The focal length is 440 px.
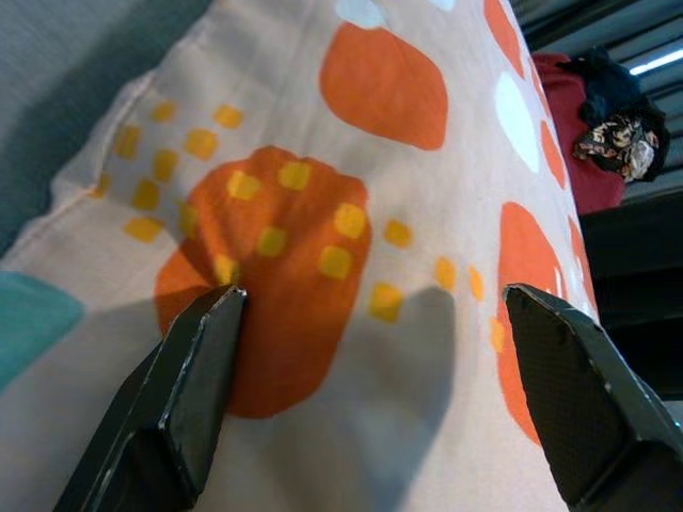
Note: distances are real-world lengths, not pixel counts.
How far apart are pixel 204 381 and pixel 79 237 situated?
48 mm

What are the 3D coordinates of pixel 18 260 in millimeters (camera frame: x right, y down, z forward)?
(-71, 1, 94)

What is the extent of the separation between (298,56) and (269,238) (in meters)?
0.060

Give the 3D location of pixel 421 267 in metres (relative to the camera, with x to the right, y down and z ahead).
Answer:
(0.021, 0.003, 0.121)

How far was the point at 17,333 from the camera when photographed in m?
0.090

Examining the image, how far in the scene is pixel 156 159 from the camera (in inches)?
4.20

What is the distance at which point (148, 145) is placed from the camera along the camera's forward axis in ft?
0.352

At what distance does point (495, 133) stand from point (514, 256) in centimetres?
5.2

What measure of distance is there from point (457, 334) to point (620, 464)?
0.181ft

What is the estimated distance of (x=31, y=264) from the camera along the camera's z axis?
0.306 feet

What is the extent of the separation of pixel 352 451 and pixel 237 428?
0.083ft

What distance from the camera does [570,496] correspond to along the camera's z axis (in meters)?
0.078

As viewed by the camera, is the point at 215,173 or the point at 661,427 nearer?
the point at 661,427

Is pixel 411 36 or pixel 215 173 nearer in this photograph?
pixel 215 173

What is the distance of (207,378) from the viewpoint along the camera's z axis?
0.260 ft

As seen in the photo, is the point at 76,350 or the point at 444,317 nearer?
the point at 76,350

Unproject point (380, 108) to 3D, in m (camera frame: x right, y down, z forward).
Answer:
(0.011, -0.045, 0.134)

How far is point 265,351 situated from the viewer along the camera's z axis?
0.103m

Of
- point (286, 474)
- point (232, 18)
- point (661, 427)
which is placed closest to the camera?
point (661, 427)

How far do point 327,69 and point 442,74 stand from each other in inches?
1.86

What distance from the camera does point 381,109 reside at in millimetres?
134

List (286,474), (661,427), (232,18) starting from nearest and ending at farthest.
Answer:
1. (661,427)
2. (286,474)
3. (232,18)

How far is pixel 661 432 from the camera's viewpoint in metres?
0.064
